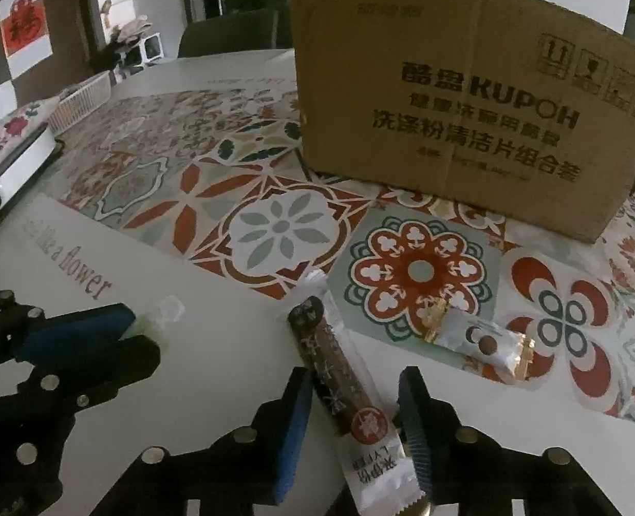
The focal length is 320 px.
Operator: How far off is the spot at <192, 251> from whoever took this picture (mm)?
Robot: 196 mm from the camera.
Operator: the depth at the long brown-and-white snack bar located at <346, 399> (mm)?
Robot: Estimated at 107 mm.
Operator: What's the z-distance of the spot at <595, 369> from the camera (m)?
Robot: Close to 0.114 m.
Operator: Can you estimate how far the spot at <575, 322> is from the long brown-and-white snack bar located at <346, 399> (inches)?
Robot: The distance is about 5.6 in.
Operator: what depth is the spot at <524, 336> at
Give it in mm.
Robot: I'd say 131 mm.
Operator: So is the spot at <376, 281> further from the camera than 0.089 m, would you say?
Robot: yes
